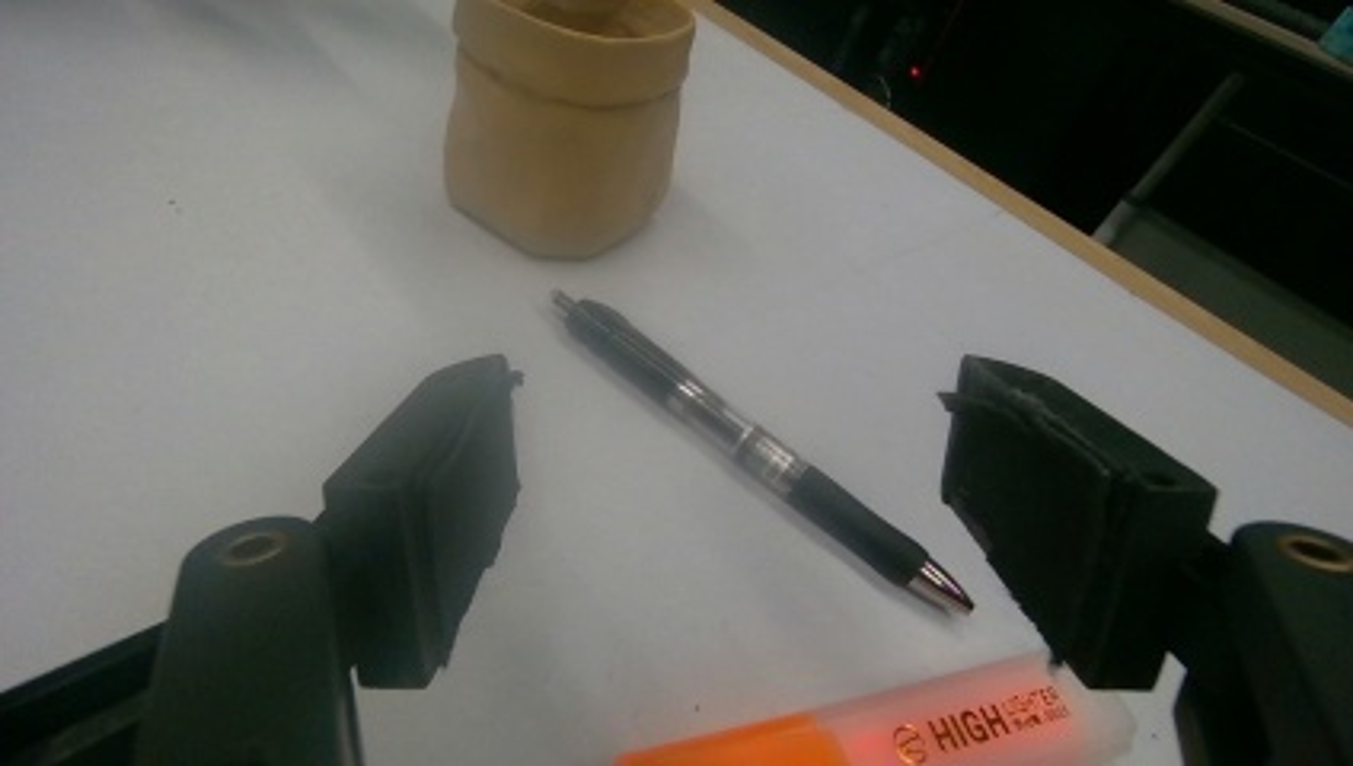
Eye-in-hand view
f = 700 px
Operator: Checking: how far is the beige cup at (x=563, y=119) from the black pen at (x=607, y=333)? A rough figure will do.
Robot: 65 mm
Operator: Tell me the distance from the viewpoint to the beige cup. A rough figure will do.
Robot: 205 mm
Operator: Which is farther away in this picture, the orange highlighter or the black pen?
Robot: the black pen
